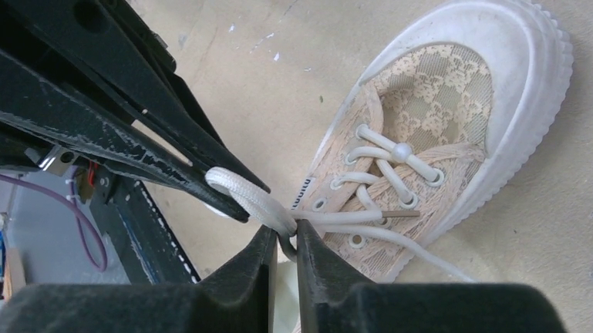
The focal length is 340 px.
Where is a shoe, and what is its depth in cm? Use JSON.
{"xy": [443, 119], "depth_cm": 16.9}
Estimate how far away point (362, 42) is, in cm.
23.6
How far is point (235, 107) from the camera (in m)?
0.320
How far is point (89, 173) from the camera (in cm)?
50.4
